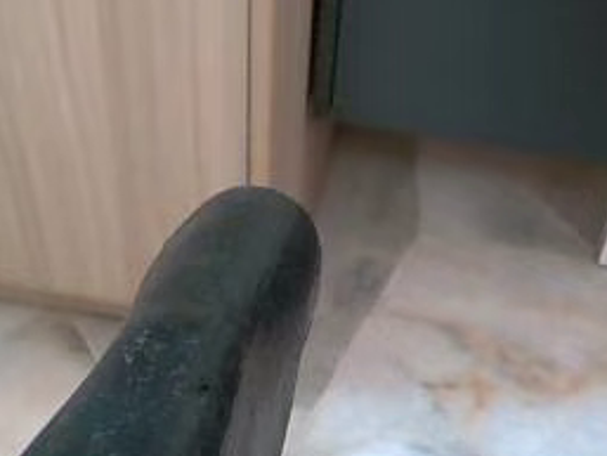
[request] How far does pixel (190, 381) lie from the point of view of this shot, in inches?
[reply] It's roughly 2.7 in from the lens.
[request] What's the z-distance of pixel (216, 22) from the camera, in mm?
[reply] It's about 695 mm away.
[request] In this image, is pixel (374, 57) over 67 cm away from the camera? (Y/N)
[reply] Y
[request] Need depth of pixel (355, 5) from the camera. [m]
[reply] Roughly 0.857 m from the viewpoint.
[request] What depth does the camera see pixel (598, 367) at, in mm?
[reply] Roughly 1022 mm from the viewpoint.
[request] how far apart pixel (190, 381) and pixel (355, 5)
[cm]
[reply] ~81.7 cm
